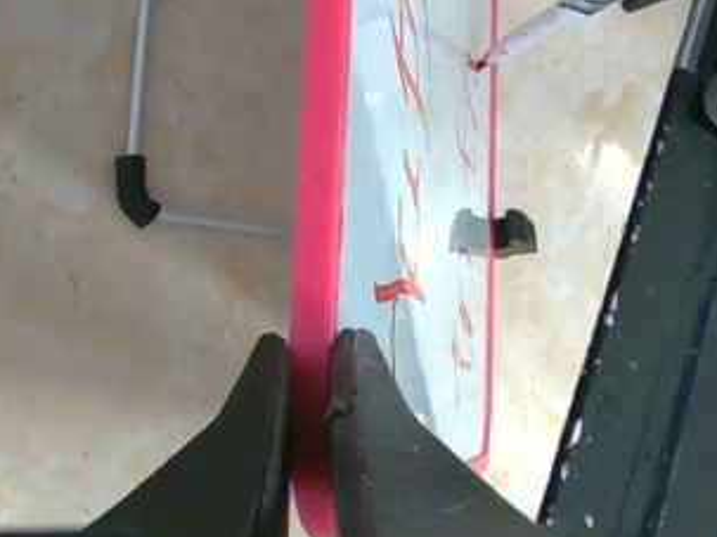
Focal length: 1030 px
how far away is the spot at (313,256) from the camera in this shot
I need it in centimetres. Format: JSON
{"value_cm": 14.1}

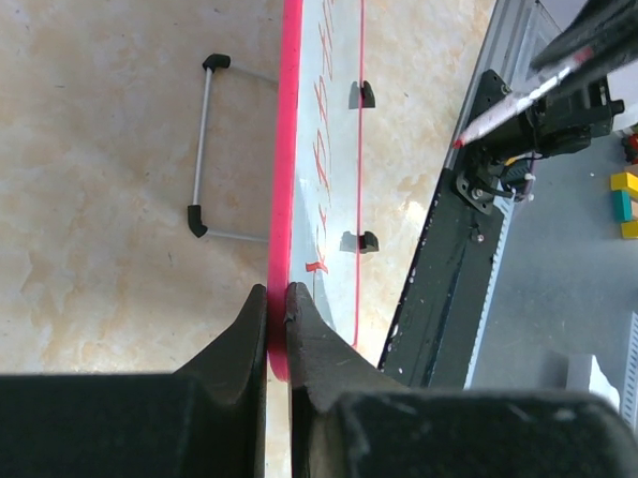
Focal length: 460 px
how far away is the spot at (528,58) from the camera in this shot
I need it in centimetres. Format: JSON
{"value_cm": 71.5}

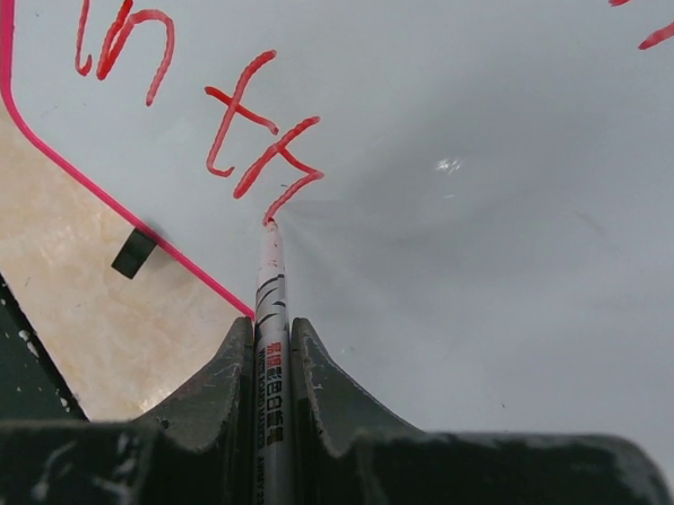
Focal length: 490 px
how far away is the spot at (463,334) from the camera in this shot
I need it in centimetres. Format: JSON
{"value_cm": 20.2}

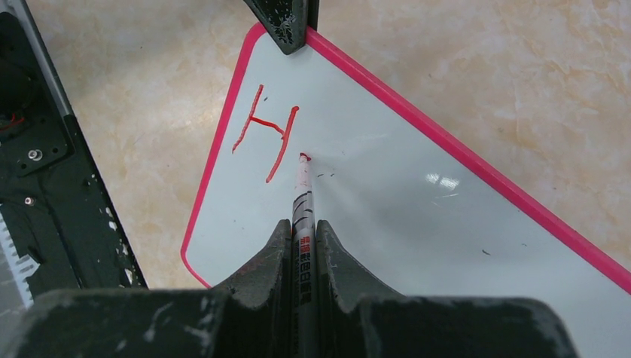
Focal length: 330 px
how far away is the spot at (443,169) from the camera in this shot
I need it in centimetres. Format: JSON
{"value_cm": 15.2}

